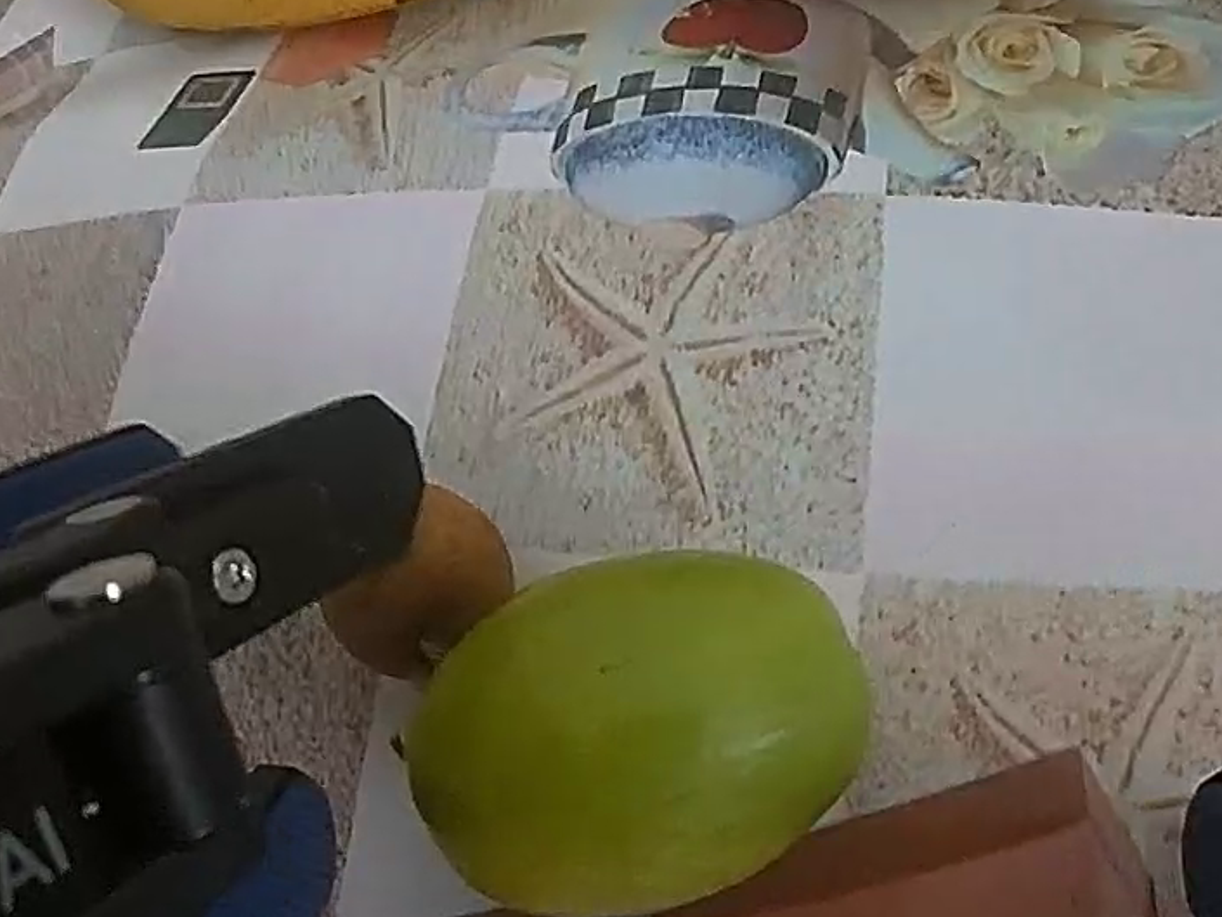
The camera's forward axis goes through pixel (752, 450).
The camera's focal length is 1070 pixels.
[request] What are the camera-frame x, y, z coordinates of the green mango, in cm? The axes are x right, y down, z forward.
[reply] [-1.0, 2.4, 9.9]
